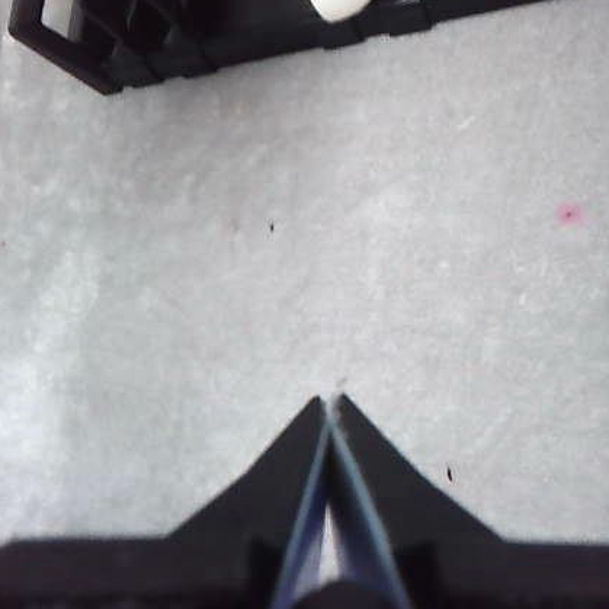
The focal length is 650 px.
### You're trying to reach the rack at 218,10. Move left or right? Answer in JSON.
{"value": "left"}

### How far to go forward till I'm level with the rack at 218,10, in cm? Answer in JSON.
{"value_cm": 33.9}

